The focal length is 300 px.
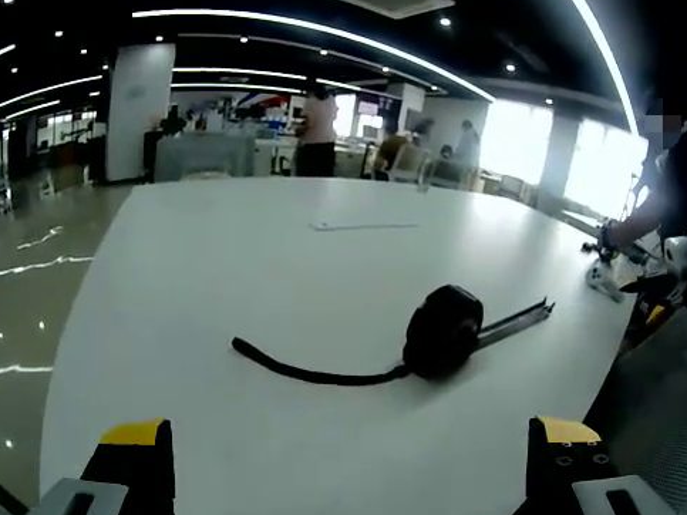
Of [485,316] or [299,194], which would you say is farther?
[299,194]

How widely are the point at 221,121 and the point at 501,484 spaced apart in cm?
625.2

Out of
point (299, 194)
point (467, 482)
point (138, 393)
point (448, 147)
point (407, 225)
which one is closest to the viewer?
point (467, 482)

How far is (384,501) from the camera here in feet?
0.52

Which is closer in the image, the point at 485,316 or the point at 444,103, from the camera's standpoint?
the point at 485,316

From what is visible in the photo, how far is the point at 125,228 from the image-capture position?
1.736ft

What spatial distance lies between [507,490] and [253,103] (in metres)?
6.84

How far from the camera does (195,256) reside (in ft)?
1.50

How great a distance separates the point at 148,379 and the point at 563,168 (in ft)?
18.80

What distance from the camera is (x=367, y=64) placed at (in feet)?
17.94

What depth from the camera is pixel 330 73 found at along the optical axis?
6103mm

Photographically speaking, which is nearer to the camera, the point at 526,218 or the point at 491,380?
the point at 491,380

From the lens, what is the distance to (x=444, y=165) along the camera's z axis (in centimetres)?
395.2

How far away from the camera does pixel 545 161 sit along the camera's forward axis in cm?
433.5

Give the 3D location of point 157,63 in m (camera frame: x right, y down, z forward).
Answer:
(-3.381, -3.486, 3.809)

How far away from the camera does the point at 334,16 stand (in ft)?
11.43

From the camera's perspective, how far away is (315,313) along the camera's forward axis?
36.4cm

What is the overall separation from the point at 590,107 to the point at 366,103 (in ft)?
12.74

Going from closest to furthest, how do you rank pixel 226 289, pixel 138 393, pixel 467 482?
pixel 467 482 < pixel 138 393 < pixel 226 289

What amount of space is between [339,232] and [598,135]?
17.640 ft

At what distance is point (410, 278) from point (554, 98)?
19.172ft

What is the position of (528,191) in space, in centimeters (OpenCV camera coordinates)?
(328.9, -124.9, 463.8)

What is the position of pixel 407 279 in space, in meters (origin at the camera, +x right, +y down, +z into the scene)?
(0.104, 0.036, 0.486)
